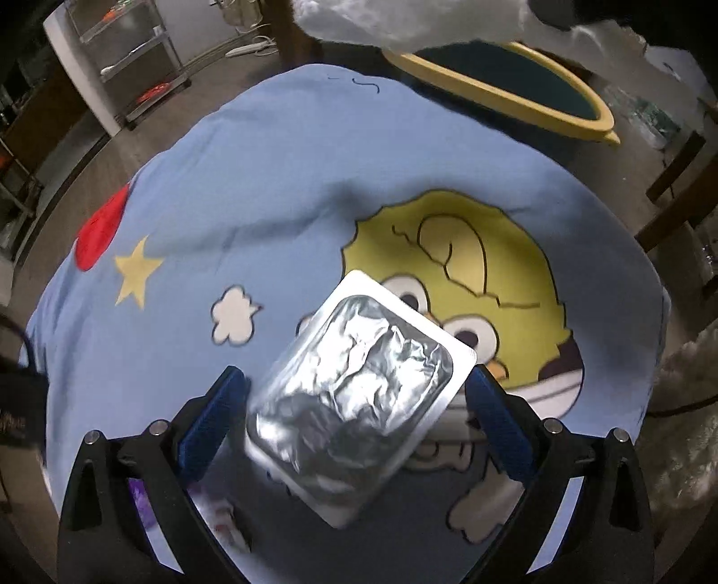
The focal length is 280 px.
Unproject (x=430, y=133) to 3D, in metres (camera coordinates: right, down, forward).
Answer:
(0.051, -0.110, 0.162)

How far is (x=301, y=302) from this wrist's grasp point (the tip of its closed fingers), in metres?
0.041

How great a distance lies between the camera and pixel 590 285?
0.117 metres

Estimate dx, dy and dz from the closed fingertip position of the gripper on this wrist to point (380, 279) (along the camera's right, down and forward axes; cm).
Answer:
(1.2, -4.2, 0.3)

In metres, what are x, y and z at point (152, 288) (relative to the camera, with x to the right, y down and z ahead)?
(-0.129, -0.004, 0.141)

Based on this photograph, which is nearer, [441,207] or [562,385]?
[562,385]

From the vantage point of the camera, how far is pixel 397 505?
0.312 feet

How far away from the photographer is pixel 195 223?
15.3 cm

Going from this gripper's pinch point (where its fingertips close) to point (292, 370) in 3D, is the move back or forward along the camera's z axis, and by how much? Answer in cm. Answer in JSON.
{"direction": "back", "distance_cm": 2.1}

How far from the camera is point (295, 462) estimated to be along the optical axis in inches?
3.76

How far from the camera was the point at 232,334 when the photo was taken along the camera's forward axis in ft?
0.426

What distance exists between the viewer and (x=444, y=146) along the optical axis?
156 millimetres

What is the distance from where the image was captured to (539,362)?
10.9 centimetres

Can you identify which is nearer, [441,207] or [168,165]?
[441,207]

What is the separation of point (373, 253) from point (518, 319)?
0.264 feet

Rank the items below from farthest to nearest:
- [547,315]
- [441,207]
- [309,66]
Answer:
[309,66] > [441,207] > [547,315]

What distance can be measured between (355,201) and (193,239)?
10.2 cm

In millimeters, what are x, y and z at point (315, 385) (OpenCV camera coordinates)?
(-16, 37, 107)

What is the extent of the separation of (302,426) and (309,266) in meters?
0.077

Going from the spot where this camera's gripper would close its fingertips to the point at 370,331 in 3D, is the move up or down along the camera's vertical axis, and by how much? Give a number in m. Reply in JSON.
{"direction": "up", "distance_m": 0.020}

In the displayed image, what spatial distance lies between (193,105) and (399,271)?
3.413ft

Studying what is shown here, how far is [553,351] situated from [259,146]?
0.227m

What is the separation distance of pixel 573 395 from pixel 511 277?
0.072 m

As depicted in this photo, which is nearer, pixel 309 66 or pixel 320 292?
pixel 320 292

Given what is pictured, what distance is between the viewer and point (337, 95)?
0.184m

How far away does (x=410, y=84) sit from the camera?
0.181m

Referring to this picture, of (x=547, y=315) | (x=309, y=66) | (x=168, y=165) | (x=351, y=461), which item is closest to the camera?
(x=351, y=461)
